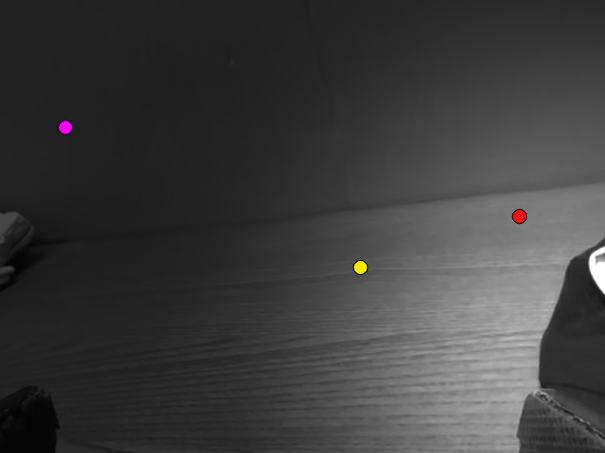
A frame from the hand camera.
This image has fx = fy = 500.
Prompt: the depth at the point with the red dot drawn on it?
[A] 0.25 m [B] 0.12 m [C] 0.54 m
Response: C

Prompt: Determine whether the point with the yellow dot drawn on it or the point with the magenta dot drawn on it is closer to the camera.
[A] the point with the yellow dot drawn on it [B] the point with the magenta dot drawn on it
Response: A

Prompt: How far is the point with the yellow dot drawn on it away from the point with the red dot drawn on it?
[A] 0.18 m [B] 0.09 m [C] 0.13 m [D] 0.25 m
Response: A

